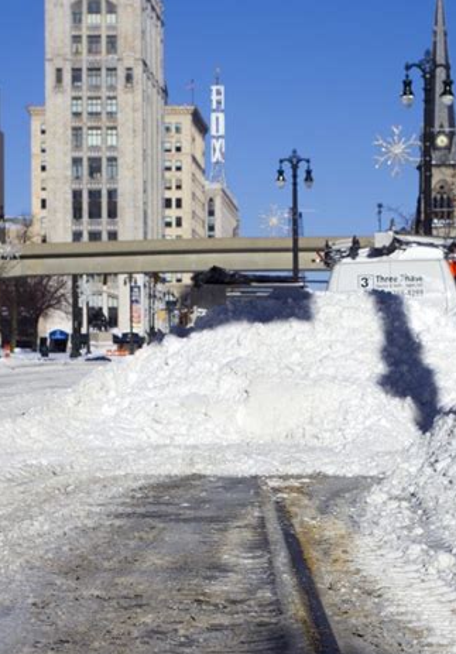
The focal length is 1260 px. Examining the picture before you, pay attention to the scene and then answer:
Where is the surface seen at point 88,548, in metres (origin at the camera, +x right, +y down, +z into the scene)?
(-1.04, 1.64, 9.33)

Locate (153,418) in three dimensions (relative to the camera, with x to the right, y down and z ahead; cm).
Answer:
(-115, 142, 1941)

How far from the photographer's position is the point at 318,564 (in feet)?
28.4

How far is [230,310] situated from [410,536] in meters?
12.5

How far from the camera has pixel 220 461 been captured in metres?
16.2

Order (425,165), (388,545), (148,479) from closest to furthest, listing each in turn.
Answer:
1. (388,545)
2. (148,479)
3. (425,165)

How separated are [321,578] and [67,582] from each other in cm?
162

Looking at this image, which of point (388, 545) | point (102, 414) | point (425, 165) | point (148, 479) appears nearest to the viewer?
point (388, 545)

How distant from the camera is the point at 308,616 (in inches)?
271

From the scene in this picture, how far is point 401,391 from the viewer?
64.1ft

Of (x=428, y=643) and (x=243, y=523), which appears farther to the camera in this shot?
(x=243, y=523)

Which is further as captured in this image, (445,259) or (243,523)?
(445,259)

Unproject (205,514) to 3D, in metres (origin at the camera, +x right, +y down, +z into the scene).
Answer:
(-0.21, 1.70, 11.39)

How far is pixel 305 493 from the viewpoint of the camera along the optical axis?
13.1 metres

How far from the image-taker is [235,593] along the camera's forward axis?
7.61 metres

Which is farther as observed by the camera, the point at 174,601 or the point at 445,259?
the point at 445,259

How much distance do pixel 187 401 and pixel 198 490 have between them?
6.38 metres

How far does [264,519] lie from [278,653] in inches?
196

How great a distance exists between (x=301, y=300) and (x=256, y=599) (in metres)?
14.5

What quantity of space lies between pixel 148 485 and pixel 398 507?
3468mm

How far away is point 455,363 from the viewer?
1989 cm

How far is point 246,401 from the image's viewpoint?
19.4 meters

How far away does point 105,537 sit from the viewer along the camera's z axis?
9.91m
